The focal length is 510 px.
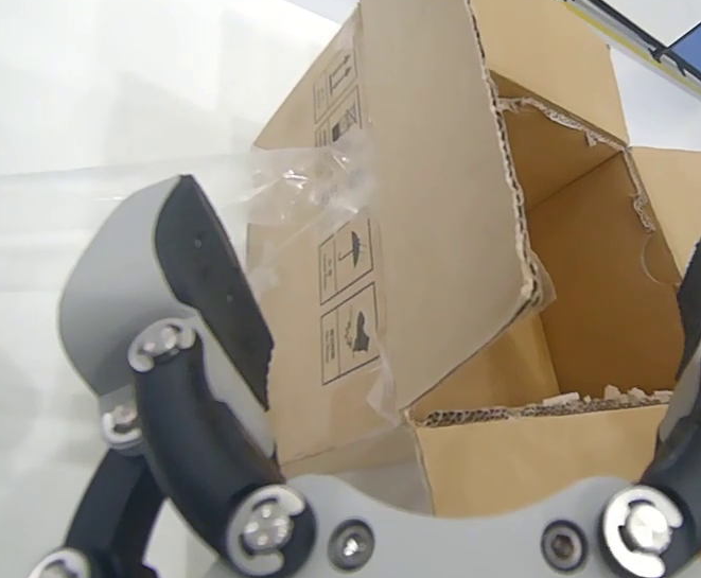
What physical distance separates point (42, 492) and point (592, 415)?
264 mm

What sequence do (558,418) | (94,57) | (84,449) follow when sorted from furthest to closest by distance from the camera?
1. (94,57)
2. (84,449)
3. (558,418)

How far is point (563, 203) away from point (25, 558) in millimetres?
449

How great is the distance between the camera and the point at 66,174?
1.097 feet

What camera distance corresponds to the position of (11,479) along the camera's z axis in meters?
0.277

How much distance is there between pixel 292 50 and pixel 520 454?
16.08 inches

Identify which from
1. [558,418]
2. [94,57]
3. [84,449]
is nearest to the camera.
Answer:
[558,418]

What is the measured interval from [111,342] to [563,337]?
442 millimetres

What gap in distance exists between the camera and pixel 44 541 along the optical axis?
0.275m

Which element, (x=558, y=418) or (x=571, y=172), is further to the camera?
(x=571, y=172)

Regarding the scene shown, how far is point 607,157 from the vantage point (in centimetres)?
42.4

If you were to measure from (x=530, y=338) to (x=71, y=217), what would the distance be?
0.383m

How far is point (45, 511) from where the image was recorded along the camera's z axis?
0.279 m

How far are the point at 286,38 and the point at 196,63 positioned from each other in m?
0.103

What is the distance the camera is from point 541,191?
483mm

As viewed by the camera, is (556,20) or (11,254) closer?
(11,254)

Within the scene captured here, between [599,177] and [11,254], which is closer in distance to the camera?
[11,254]

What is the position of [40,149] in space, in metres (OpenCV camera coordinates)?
(-0.186, -0.085, 0.331)

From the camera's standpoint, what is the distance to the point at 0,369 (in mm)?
289

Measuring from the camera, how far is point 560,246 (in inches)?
18.57

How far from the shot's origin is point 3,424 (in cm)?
28.3

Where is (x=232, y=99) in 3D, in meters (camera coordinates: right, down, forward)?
(-0.097, -0.154, 0.417)

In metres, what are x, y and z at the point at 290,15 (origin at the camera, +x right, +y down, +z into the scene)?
(-0.065, -0.270, 0.485)
